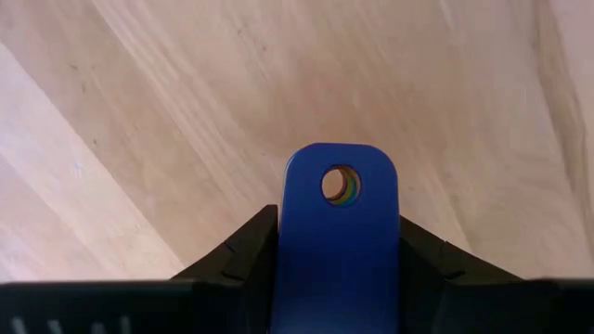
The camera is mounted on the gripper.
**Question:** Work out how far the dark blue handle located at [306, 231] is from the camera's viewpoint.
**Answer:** 81 mm

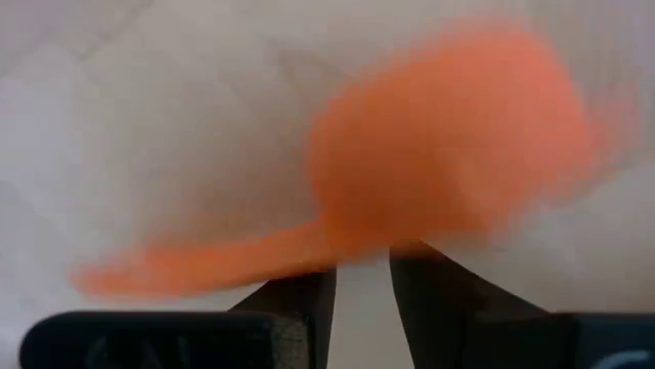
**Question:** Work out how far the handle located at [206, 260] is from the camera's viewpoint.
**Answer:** 115 mm

